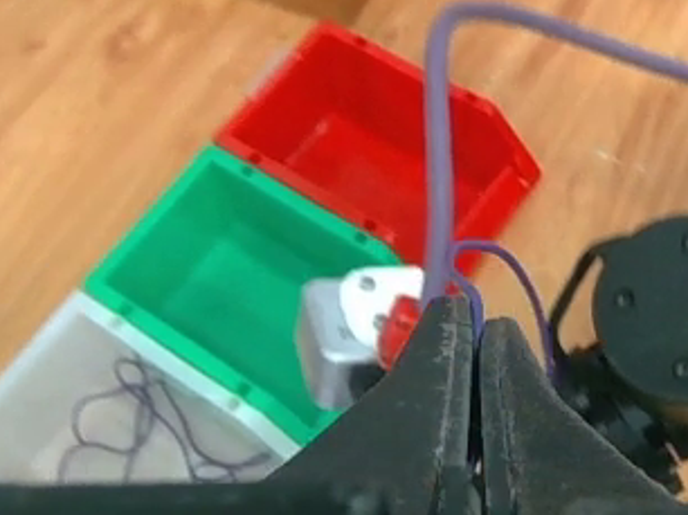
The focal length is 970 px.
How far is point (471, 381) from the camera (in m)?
0.113
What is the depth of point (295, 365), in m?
0.630
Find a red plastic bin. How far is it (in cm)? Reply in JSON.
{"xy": [327, 129], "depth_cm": 71.7}
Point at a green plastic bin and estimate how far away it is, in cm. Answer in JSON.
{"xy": [201, 279], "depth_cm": 65.9}
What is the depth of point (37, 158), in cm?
70.9
